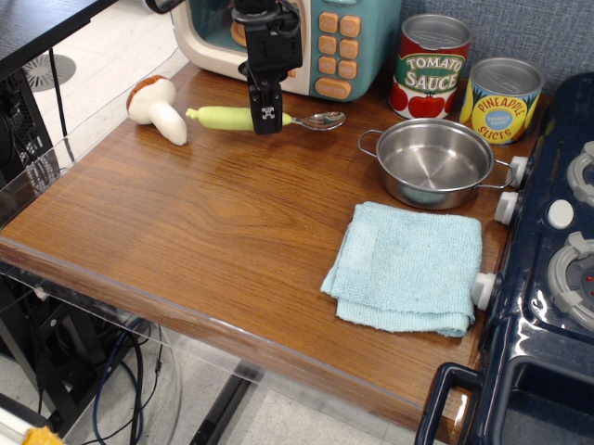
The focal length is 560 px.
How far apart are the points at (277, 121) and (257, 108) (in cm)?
2.9
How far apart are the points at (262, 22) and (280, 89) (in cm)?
5.8
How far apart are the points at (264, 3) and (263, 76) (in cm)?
5.8
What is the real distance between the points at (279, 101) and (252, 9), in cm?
7.9
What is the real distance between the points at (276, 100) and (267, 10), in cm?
7.5
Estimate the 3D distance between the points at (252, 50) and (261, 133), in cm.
7.8
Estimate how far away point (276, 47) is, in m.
0.48
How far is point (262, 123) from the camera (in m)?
0.52
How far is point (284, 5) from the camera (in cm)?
47.9
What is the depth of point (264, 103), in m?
0.47
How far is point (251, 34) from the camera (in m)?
0.47
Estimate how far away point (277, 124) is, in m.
0.52
